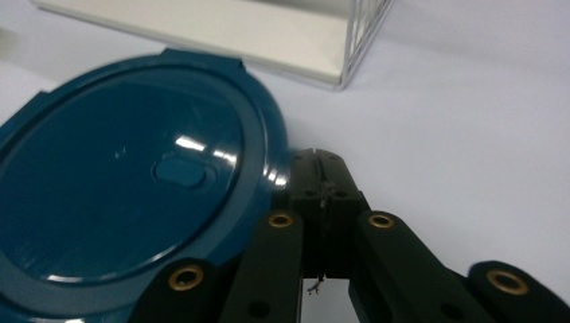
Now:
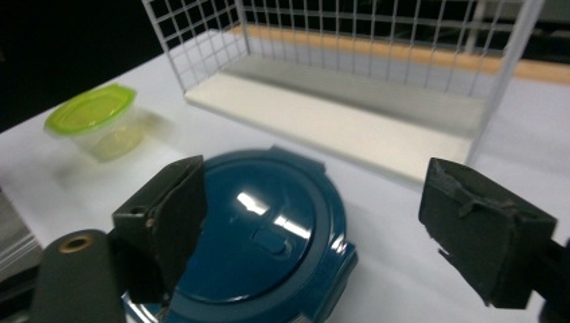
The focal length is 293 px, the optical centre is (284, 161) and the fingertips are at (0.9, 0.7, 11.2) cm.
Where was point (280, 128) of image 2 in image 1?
[161, 31]
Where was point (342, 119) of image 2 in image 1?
[231, 13]
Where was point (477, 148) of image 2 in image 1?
[373, 33]
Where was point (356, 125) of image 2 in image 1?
[246, 18]
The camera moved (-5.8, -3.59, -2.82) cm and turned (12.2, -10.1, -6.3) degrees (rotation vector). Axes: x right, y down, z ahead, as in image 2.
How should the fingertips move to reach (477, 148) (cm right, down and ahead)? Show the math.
Same point in image 1: (373, 33)
Lens distortion: small
With the camera's turn undone = (373, 33) rotated by (-12.2, 10.1, 6.3) degrees = (436, 109)
Disparity in x = 436 − 477 = -41 px
Pixels from centre = 436 − 284 = 152 px
Depth = (focal length × move right − pixels from centre × move ahead) ÷ disparity = (293 × (-5.8) − 152 × (-2.82)) ÷ (-41) = (-1699.4 − (-428.64)) ÷ (-41) = -1270.76 ÷ (-41) = 31.0 cm
Right of the camera ≈ 20.7 cm
Down from the camera ≈ -1.3 cm
Offset = (right, down, depth) − fingertips = (20.7, -1.3, 31.0) − (0.9, 0.7, 11.2) = (19.8, -2.0, 19.8) cm
Between the fingers? no
